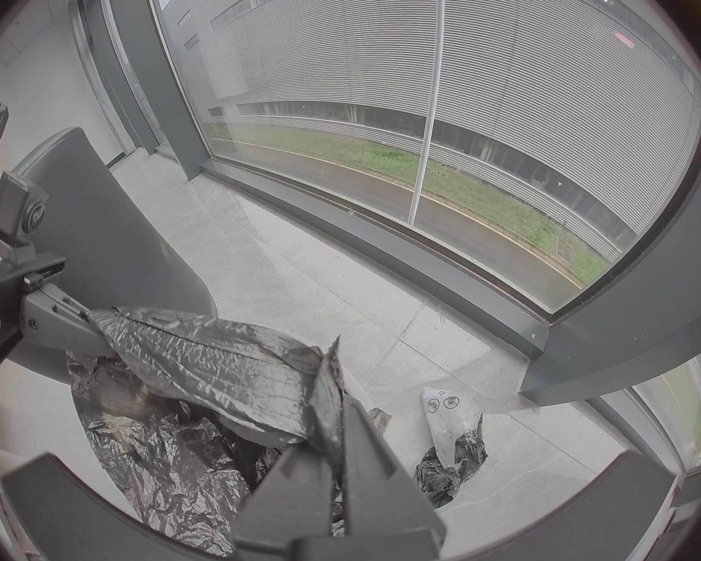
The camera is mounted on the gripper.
Operator: How far back from the lens is the point at x=459, y=404 in centimeters? No need to be exact.
Robot: 27 cm
Operator: ok so the point at x=340, y=187 and the point at x=385, y=362, which one is further away from the camera in this shot
Robot: The point at x=340, y=187
Operator: Now find how far the point at x=204, y=168 is from the point at x=335, y=185. In centimeters, please. No need to be exact.
Robot: 77 cm
Operator: Is the point at x=194, y=238 at less than 40 cm from the camera? Answer yes or no.
Robot: No
Operator: Is the point at x=204, y=168 at a shallower depth than the point at x=335, y=185? Answer yes or no.
Robot: No
Operator: So is the point at x=365, y=362 further from the camera than 70 cm, would you say? Answer yes or no.
Robot: No
Operator: How far is the point at x=340, y=187 located from the point at x=194, y=238 in centimeters? No need to be exact.
Robot: 50 cm
